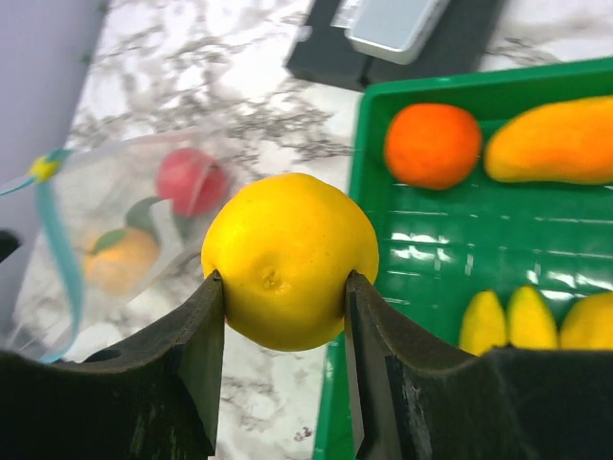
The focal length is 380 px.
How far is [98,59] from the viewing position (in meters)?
0.659

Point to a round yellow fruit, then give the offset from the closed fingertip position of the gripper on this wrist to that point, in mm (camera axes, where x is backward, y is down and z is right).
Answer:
(290, 259), offset (18, -10, -1)

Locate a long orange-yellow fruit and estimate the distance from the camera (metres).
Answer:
[556,139], 0.263 metres

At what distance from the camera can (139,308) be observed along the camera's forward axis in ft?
1.663

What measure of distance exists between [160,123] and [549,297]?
1.733 ft

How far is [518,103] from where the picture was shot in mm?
300

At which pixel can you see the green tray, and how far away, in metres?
(421, 240), 0.346 metres

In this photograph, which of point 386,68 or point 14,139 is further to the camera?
point 14,139

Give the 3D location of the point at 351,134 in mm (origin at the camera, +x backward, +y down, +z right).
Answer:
(-401, -105, 45)

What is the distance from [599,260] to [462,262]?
0.098 m

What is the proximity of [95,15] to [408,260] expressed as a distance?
756 mm

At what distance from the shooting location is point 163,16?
0.592 metres

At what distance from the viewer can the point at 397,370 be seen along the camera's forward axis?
0.065 metres

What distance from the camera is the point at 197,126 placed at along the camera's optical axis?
0.495 m

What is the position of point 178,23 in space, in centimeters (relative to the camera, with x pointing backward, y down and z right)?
(-57.0, -32.1, -20.1)

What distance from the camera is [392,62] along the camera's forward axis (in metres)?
0.365

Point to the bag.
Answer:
[115,240]

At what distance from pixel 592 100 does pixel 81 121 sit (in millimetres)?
720

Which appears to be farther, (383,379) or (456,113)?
(456,113)

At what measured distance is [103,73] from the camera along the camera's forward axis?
64.2cm

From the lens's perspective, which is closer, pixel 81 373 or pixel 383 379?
pixel 81 373
